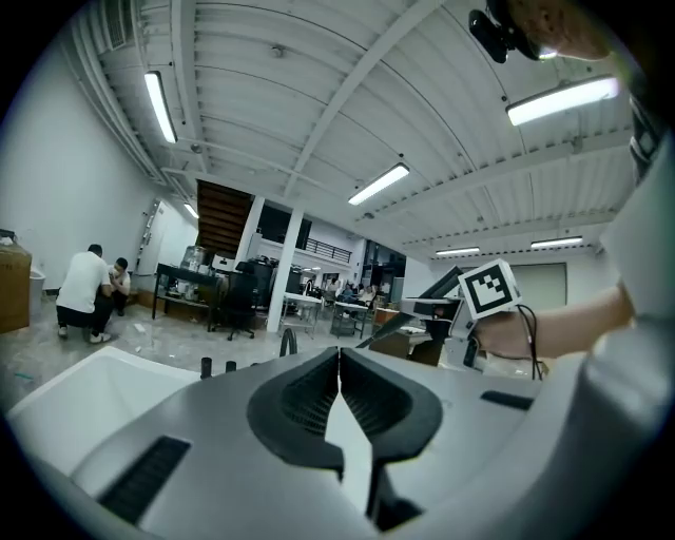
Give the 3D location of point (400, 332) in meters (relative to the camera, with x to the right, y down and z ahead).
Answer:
(0.595, 0.599, 1.397)

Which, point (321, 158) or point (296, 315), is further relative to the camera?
point (296, 315)

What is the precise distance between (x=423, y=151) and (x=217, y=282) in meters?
3.635

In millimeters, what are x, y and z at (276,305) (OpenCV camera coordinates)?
(-1208, 713, 3028)

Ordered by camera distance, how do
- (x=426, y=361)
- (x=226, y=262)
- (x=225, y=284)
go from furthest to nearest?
1. (x=226, y=262)
2. (x=225, y=284)
3. (x=426, y=361)

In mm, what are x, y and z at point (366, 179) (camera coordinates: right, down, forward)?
(500, -1549, 2509)

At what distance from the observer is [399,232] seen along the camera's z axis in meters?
4.294

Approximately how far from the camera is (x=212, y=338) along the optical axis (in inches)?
75.19

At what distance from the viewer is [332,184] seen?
2796 mm

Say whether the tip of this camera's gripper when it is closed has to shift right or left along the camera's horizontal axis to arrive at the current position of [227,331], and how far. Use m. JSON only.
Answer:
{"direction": "left", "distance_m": 1.882}

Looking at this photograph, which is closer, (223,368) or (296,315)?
(223,368)

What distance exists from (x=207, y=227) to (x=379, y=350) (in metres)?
4.924

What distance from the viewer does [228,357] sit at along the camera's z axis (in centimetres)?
160.3

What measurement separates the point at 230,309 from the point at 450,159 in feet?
13.155

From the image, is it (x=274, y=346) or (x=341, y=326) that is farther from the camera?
(x=341, y=326)

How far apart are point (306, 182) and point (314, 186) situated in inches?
7.06

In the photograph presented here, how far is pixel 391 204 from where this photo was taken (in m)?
3.050

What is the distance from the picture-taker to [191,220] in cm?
447.2

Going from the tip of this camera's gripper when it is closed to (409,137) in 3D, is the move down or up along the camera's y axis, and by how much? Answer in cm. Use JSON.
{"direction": "up", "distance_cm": 167.4}

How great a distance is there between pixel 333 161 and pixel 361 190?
62.8cm

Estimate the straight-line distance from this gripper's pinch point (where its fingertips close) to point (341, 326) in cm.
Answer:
386.9

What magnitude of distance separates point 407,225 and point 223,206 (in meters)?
4.625

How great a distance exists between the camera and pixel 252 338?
2.370 meters

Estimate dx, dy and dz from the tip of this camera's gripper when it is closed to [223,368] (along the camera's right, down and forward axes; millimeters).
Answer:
(-1244, 1019, 1232)

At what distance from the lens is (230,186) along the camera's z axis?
2.713m

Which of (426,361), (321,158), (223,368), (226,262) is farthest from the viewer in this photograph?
(226,262)

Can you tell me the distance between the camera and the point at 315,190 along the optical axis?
10.104 ft
